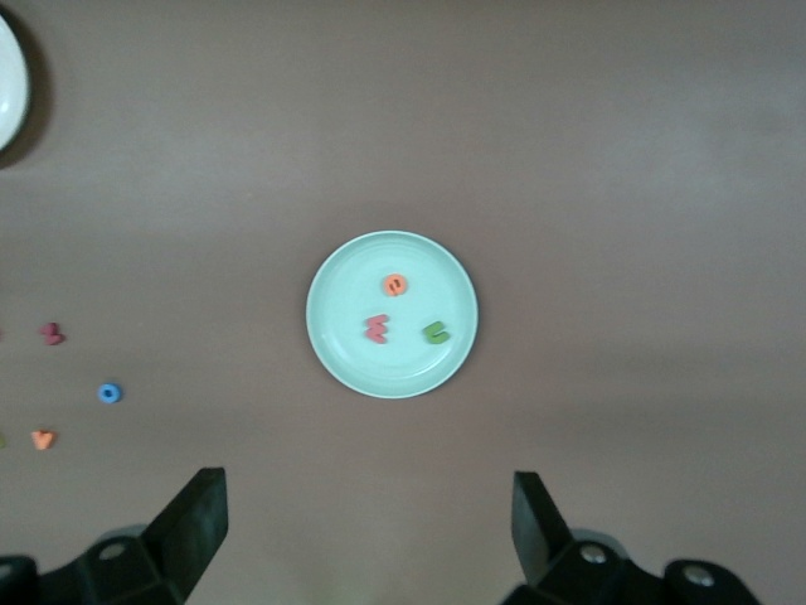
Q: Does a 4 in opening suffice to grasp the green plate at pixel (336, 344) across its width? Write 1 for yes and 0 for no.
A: 0
